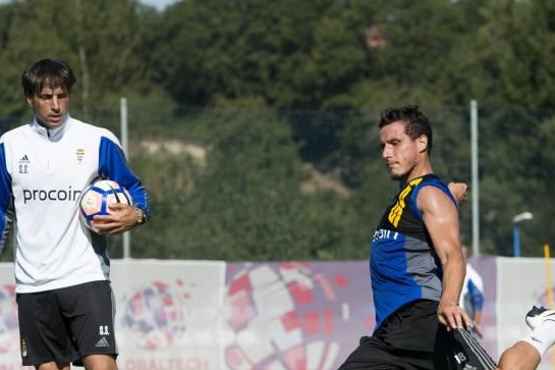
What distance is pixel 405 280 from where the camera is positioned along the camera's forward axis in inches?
314

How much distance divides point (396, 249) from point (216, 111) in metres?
19.1

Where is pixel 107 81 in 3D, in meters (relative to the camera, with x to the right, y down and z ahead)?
(-3.89, -2.38, 37.28)

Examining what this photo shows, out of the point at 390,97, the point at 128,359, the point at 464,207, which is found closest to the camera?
the point at 128,359

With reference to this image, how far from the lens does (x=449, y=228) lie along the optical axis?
7.77 m

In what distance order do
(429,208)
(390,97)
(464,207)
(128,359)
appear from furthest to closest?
1. (390,97)
2. (464,207)
3. (128,359)
4. (429,208)

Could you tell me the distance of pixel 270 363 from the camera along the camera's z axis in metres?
23.5

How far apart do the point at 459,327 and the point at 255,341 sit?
52.5 feet

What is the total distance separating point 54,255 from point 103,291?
12.5 inches

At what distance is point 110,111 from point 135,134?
2.12ft

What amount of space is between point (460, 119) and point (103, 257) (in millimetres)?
19353

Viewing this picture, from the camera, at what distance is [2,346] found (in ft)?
74.2

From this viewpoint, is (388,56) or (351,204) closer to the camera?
(351,204)

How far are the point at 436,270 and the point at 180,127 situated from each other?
745 inches

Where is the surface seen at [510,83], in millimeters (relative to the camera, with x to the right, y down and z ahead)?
(6735, -2938, 47162)

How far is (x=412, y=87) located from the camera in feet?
244

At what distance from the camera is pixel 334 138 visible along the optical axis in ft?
87.6

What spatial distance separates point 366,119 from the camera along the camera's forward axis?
89.4ft

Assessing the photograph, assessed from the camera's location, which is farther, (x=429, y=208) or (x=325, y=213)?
(x=325, y=213)

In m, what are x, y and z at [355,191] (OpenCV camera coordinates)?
(1.32, 0.10, 27.40)

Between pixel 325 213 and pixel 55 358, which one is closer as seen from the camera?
pixel 55 358

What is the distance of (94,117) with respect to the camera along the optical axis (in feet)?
85.6

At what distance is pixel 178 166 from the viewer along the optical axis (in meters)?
27.4
